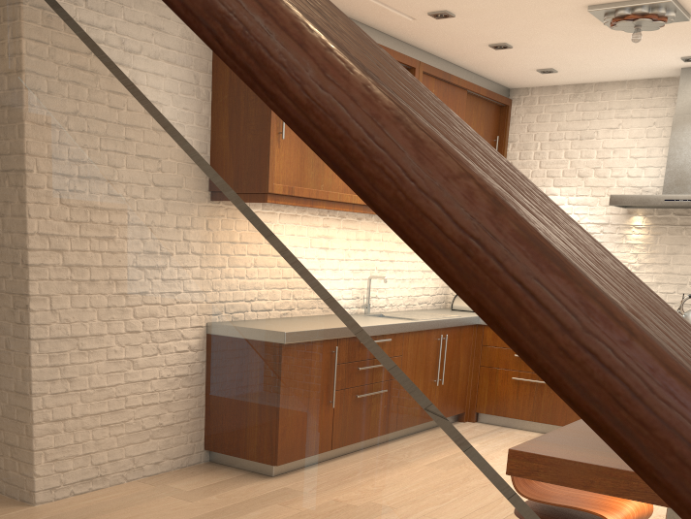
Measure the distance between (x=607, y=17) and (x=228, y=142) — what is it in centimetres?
228

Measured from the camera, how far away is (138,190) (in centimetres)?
52

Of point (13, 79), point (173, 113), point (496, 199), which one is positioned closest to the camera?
point (496, 199)

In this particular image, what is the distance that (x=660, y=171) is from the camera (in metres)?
7.17

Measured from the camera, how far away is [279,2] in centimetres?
42

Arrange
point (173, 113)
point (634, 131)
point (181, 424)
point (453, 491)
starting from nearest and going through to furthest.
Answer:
point (453, 491) < point (181, 424) < point (173, 113) < point (634, 131)

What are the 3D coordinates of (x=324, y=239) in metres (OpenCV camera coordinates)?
(-0.16, -0.14, 6.38)

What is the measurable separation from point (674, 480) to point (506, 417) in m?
7.10

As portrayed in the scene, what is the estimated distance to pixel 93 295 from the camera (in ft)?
1.78

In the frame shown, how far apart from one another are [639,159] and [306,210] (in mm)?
2855

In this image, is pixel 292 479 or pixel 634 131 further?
pixel 634 131

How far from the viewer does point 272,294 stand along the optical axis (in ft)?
1.52

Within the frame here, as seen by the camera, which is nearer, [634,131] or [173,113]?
[173,113]

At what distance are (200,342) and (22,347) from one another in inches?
6.7

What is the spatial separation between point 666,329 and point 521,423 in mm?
7009

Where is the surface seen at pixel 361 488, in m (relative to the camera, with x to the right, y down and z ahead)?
(0.01, 0.12, 0.43)

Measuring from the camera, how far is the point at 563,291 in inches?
13.1

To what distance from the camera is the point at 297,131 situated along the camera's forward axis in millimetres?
399

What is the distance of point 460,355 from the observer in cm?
708

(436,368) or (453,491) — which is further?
(436,368)

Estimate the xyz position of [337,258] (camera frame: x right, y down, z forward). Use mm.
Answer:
(-60, 0, 6547)

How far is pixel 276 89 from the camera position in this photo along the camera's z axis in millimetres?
405

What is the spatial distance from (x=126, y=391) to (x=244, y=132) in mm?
4734
